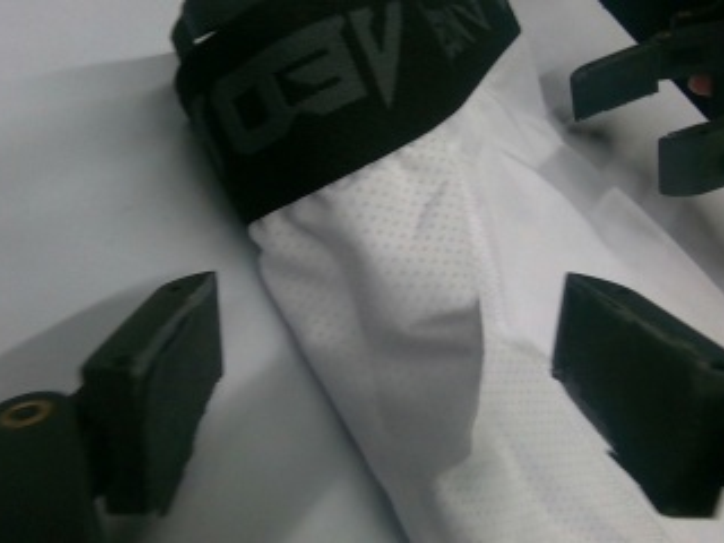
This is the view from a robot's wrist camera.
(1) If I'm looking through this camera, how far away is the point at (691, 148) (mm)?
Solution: It's about 164 millimeters away.
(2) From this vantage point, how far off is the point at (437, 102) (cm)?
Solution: I'd say 11.3 centimeters.
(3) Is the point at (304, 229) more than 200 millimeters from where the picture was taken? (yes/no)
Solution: No
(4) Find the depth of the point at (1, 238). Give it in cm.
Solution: 9.2 centimeters.
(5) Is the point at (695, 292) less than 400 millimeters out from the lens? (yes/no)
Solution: Yes
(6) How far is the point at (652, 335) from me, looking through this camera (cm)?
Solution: It's about 7.2 centimeters away.
